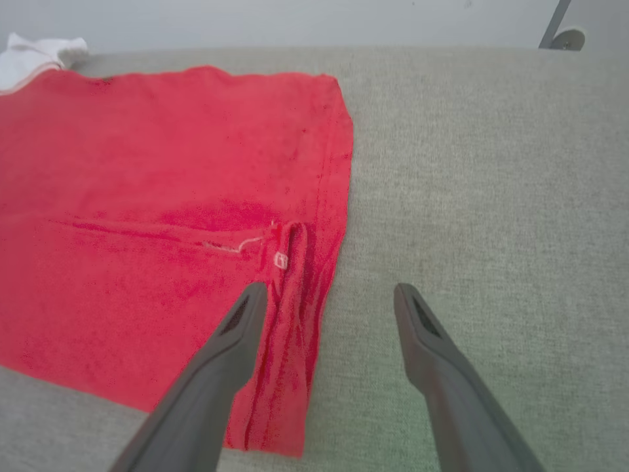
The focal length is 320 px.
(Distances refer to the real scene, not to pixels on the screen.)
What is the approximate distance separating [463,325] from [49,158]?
30.0 cm

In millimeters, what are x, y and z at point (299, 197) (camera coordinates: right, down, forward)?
(-9, -23, 196)

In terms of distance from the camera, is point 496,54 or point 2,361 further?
point 496,54

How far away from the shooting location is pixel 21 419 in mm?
166

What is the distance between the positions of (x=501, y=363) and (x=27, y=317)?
24.6cm

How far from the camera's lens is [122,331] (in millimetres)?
165

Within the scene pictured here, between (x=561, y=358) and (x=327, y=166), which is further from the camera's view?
(x=327, y=166)

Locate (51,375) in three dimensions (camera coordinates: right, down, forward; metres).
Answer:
(-0.132, 0.070, 0.163)

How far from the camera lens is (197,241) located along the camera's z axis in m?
0.179

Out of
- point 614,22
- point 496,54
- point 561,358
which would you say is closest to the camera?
point 561,358

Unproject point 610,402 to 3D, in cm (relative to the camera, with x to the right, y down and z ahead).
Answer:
(13.6, 7.7, 13.9)

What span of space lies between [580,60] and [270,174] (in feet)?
0.885

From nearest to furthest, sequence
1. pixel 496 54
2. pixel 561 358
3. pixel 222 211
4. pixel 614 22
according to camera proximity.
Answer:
pixel 561 358, pixel 222 211, pixel 496 54, pixel 614 22

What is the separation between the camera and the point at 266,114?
0.741 feet

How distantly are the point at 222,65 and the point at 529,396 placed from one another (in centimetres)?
31.8

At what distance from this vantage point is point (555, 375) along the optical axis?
14.7cm

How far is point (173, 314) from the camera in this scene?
0.541 feet

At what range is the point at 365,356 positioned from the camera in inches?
6.24

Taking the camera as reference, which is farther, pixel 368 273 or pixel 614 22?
pixel 614 22

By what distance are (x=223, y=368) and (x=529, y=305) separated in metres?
0.157

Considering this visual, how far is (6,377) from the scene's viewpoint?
174 millimetres

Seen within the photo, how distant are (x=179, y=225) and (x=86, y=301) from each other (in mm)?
61

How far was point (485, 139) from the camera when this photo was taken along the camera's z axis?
0.212 m
